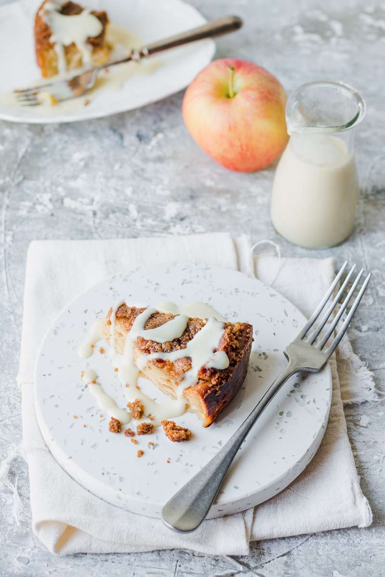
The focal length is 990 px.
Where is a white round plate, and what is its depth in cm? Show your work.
Location: (152, 470)
Opposite edges: (34, 393), (330, 400)
Span in the image = sqrt((330 - 34)^2 + (400 - 393)^2) = 296 px
Real span ≈ 15.5 cm
Distance from the camera = focal length * real span / span in the image = 990 * 15.5 / 296 = 51.8 cm
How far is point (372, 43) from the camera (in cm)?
80.6
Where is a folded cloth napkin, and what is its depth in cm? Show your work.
Location: (139, 533)
Opposite edges: (30, 247), (298, 533)
Span in the image = sqrt((298 - 30)^2 + (533 - 247)^2) = 392 px
Real span ≈ 20.3 cm
Distance from the camera = focal length * real span / span in the image = 990 * 20.3 / 392 = 51.3 cm
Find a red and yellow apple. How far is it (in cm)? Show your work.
Location: (237, 113)
Opposite edges: (208, 65), (266, 165)
Span in the image = sqrt((266 - 208)^2 + (165 - 65)^2) = 116 px
Real span ≈ 7.8 cm
Distance from the camera = focal length * real span / span in the image = 990 * 7.8 / 116 = 66.6 cm
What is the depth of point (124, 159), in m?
0.705
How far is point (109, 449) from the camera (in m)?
0.503
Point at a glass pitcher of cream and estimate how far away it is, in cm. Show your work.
Location: (318, 165)
Opposite edges: (308, 247), (327, 81)
Span in the image = sqrt((327 - 308)^2 + (247 - 81)^2) = 167 px
Real span ≈ 10.3 cm
Distance from the camera = focal length * real span / span in the image = 990 * 10.3 / 167 = 61.1 cm
